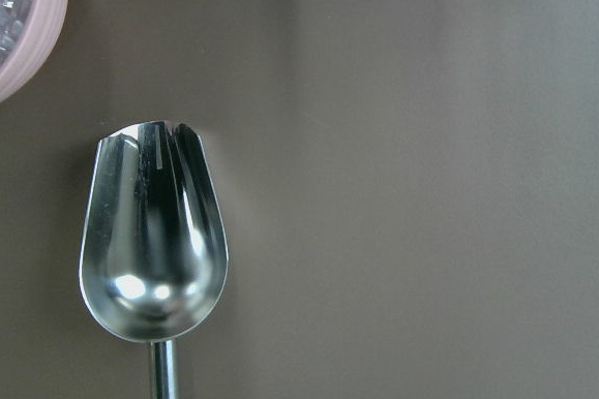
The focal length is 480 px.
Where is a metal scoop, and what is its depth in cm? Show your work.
Location: (153, 265)
Edges: (82, 249), (227, 269)
Apparent size = √((227 - 82)² + (269 - 249)²) = 146 px
Physical size ≈ 10.0 cm
Depth = focal length · physical size / apparent size = 480 · 10.0 / 146 = 32.9 cm
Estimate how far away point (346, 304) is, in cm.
37.4
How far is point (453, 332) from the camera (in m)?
0.380
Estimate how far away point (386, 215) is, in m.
0.373
